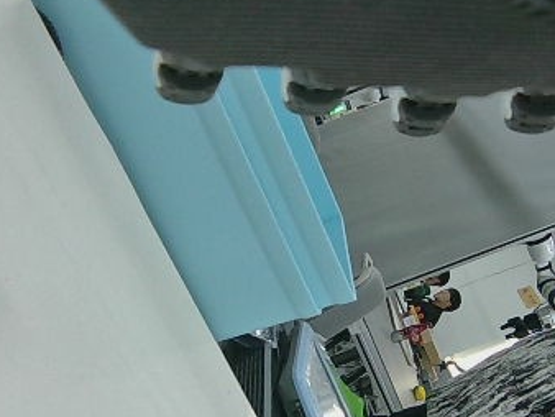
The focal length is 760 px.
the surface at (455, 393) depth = 156.3 cm
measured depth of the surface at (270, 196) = 58.7 cm
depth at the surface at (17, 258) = 38.4 cm
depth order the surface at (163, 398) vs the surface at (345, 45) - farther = the surface at (163, 398)
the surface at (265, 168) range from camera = 58.0 cm
